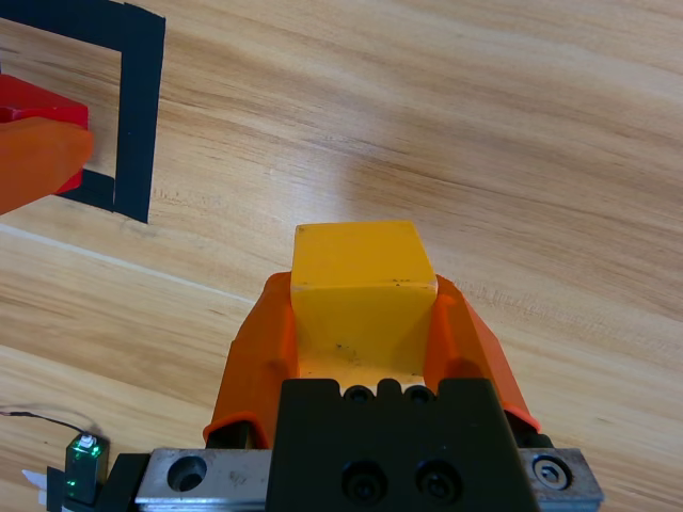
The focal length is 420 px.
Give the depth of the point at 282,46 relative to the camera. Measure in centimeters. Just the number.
18.6

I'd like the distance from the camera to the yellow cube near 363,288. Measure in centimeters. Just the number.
11.9

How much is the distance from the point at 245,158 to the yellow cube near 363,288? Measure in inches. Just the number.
4.7

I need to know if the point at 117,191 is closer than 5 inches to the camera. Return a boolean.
False

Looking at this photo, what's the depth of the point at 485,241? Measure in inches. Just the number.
8.3

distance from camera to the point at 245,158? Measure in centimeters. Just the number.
20.8

